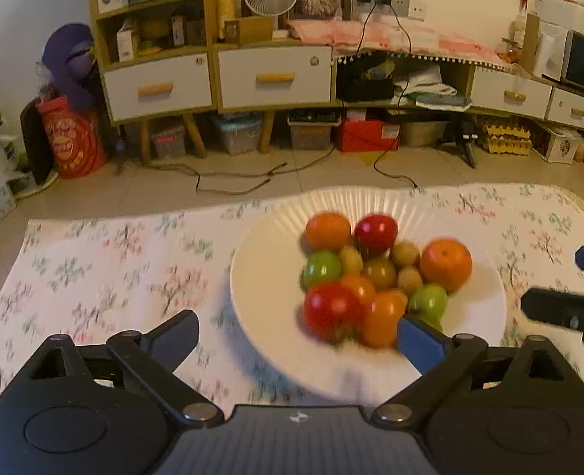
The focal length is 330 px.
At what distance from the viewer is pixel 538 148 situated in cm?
124.9

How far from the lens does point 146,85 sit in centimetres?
92.1

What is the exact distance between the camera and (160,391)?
0.214 feet

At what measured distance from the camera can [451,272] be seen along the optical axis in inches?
8.94

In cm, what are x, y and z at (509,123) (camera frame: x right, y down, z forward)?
(96.5, -51.2, 117.4)

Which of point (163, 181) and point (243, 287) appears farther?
point (163, 181)

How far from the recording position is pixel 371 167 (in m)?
1.096

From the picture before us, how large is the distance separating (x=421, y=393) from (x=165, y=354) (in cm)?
8.6

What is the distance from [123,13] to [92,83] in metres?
0.297

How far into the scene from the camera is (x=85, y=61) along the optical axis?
0.859m

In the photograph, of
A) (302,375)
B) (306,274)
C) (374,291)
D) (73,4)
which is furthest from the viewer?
(73,4)

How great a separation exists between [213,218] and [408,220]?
200 mm

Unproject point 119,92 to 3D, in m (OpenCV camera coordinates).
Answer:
(-0.577, -0.483, 0.915)

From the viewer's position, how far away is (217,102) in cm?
100.6

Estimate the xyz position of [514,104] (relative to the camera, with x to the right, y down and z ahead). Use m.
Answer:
(0.918, -0.555, 1.056)

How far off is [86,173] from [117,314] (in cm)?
114.2

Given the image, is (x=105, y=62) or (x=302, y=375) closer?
(x=302, y=375)

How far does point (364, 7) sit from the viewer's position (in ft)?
3.408

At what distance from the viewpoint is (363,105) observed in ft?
3.454

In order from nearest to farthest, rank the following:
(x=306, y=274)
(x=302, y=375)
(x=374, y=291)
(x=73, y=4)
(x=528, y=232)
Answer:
(x=302, y=375), (x=374, y=291), (x=306, y=274), (x=528, y=232), (x=73, y=4)

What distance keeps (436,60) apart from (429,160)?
39.8 cm

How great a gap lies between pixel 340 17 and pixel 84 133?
42.52 inches

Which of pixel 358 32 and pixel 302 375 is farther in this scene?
pixel 358 32
